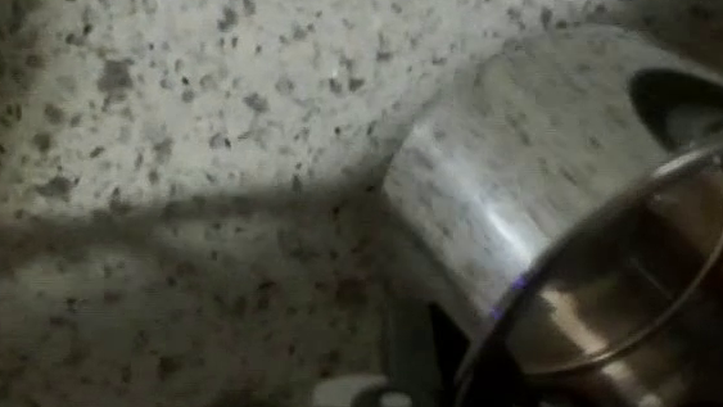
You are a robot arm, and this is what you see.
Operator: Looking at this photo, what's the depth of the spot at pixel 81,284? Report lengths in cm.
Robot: 22.6 cm
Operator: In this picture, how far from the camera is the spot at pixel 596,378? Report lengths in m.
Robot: 0.208 m
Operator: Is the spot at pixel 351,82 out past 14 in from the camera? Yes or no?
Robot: no
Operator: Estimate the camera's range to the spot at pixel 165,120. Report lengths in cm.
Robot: 21.9 cm
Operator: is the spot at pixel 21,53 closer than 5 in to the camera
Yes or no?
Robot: no
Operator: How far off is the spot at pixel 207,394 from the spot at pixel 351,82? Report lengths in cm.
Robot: 9.0 cm
